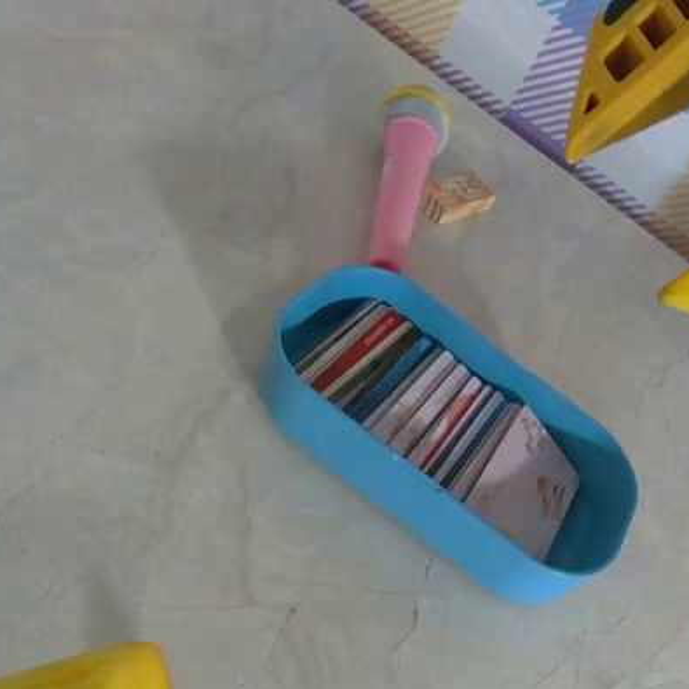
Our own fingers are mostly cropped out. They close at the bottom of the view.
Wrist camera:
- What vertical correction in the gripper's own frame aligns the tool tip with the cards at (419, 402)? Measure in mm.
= down 67
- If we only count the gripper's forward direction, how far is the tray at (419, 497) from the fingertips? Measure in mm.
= 184
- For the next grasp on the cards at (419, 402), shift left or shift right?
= left
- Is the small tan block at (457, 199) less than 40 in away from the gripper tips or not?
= Yes
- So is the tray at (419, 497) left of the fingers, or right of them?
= left
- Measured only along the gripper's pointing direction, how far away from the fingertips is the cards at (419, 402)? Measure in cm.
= 23.9
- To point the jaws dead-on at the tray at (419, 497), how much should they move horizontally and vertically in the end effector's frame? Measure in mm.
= left 11, then down 88
